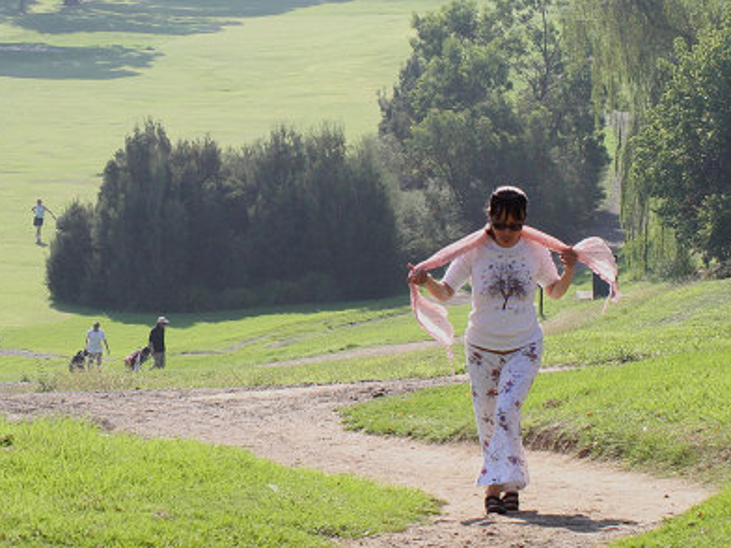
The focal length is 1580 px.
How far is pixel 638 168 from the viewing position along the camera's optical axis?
47616mm

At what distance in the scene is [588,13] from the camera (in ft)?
180

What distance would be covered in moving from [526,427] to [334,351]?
1791 centimetres

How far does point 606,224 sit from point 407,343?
3261 centimetres

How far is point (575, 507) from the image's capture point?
12870mm

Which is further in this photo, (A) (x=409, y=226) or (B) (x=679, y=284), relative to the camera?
(A) (x=409, y=226)

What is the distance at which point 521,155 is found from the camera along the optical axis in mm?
58857

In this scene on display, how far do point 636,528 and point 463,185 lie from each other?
46.9m

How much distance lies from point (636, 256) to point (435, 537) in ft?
125

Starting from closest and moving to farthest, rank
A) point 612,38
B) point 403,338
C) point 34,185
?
point 403,338
point 612,38
point 34,185

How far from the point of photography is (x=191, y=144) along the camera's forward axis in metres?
51.4

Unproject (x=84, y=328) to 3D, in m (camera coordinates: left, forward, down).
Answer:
(7.73, 43.37, 1.54)

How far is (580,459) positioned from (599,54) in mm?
40485

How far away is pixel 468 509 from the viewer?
1322cm

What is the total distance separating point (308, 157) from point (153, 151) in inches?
195

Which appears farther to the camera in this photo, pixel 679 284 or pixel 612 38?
pixel 612 38

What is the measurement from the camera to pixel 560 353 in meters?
25.4

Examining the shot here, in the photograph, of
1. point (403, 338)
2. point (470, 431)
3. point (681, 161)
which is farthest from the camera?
point (681, 161)

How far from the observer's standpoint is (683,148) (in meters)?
46.0

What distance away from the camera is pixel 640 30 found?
176 feet

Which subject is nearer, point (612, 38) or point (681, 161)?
point (681, 161)

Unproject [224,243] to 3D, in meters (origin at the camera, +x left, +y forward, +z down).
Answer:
(4.38, 49.34, -0.95)

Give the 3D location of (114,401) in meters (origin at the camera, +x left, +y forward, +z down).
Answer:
(3.58, 22.56, 1.84)
